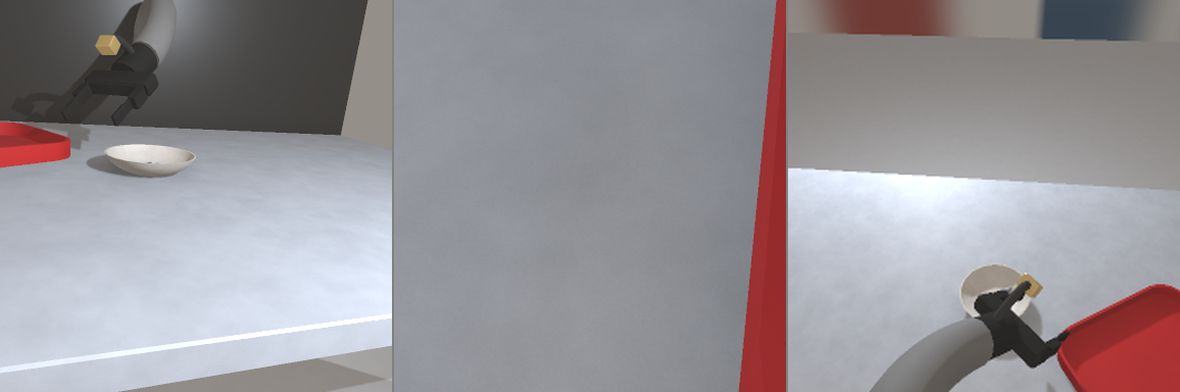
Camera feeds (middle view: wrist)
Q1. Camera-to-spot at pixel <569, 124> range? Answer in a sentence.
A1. The camera sees the spot at pixel <569, 124> at a depth of 245mm.

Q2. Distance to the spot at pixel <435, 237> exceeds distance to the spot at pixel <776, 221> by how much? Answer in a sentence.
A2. With the spot at pixel <776, 221> set to zero depth, the spot at pixel <435, 237> sits at 34mm.

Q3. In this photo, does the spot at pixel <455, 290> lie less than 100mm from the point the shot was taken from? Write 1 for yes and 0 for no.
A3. 0

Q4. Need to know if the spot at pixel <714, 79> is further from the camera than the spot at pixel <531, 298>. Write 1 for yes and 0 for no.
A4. 1

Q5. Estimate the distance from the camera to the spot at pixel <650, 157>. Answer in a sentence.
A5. The range from the camera to the spot at pixel <650, 157> is 236mm.

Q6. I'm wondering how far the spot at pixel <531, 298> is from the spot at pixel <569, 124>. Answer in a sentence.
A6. From the spot at pixel <569, 124> to the spot at pixel <531, 298> it is 66mm.

